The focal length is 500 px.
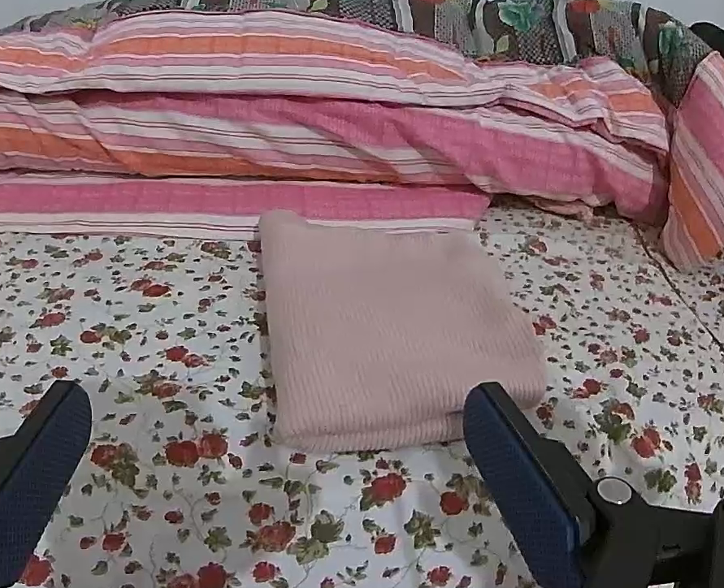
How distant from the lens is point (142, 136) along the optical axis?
0.534 metres

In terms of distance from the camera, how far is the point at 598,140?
63.1 centimetres

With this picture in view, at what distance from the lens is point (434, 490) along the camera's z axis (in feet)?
1.013

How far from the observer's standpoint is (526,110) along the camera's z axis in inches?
24.55

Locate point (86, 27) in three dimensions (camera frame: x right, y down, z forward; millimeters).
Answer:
(-379, -377, 553)

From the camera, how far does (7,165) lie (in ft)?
1.728

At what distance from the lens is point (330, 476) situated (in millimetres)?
309

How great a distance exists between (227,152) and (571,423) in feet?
1.551

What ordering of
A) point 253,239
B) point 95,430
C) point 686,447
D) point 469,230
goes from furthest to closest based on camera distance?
point 469,230
point 253,239
point 686,447
point 95,430

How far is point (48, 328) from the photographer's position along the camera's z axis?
370mm

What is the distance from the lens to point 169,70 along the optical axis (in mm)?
508

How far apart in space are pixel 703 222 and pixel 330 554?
625 mm

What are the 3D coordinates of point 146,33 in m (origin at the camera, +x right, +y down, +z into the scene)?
(-0.261, -0.326, 0.520)

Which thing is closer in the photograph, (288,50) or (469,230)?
(288,50)

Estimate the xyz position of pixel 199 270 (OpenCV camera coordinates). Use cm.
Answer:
(-16.3, -2.2, 48.5)

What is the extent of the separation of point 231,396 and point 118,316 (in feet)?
0.468

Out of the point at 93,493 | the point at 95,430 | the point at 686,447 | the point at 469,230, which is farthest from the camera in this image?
the point at 469,230

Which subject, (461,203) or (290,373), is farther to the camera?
(461,203)

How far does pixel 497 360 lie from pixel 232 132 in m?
0.402

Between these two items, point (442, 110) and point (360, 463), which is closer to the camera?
point (360, 463)

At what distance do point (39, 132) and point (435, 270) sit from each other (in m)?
0.498

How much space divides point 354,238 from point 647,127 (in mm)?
493

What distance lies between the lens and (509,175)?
2.044 feet
